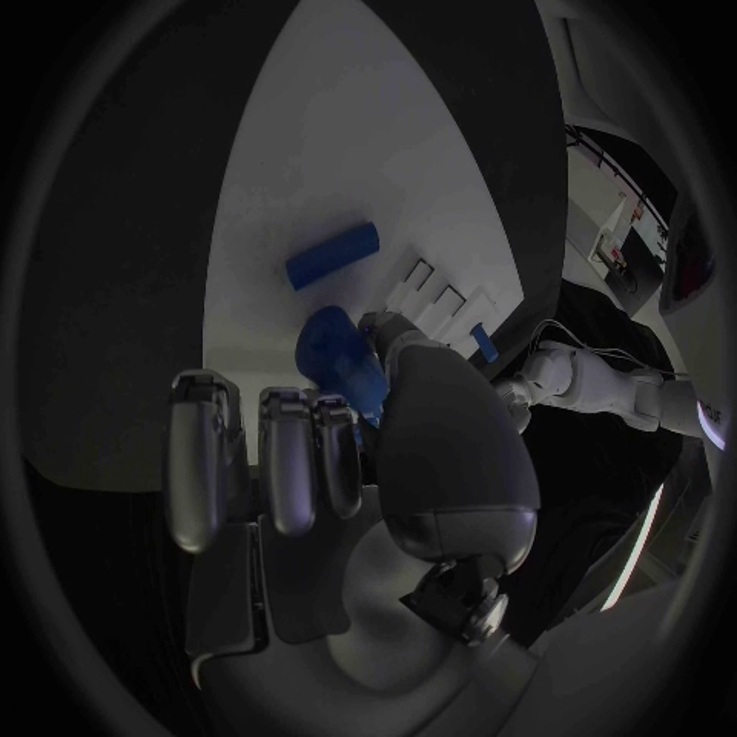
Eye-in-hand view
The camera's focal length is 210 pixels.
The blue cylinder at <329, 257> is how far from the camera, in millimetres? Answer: Around 102 mm
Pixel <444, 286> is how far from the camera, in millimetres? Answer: Around 151 mm
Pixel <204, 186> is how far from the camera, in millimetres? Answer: Around 61 mm
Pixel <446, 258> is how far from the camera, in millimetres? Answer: Around 152 mm
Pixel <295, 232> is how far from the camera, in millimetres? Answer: Around 96 mm
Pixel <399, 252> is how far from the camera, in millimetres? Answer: Around 132 mm
